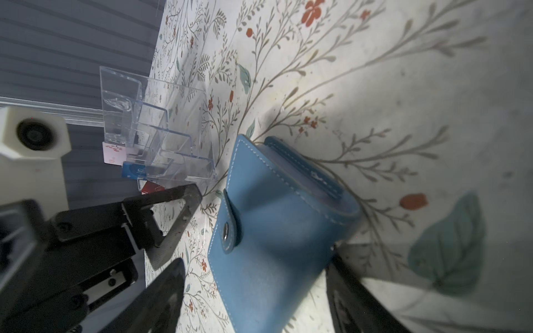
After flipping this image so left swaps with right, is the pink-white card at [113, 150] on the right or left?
right
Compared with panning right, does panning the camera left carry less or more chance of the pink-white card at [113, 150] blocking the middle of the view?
more
